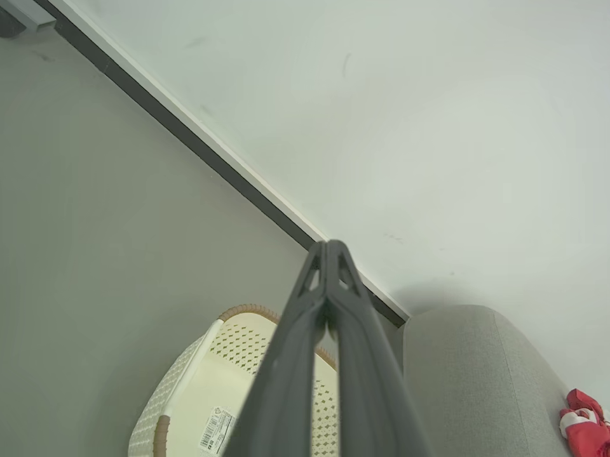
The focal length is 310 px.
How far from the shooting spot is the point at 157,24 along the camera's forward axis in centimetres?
55.4

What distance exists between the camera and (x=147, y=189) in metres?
0.579

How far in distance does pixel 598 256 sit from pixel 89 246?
103.6cm

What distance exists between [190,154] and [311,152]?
26.6 cm

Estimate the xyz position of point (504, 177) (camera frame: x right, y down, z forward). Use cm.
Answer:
(40.7, -10.5, 60.2)

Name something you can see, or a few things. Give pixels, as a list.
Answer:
- basket (196, 387)

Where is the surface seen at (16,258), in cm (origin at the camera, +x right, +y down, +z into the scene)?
(-37.2, 3.8, 39.8)

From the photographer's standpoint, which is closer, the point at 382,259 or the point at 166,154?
the point at 166,154

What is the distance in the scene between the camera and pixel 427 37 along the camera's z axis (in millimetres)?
491

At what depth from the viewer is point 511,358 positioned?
1.901 ft

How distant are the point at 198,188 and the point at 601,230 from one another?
88.9 centimetres

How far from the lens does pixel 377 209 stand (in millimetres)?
702

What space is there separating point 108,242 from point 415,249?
2.102ft

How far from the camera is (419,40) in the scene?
1.629ft

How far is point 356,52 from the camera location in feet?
1.720

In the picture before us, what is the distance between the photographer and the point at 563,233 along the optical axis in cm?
65.0

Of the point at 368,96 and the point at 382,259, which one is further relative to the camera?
the point at 382,259
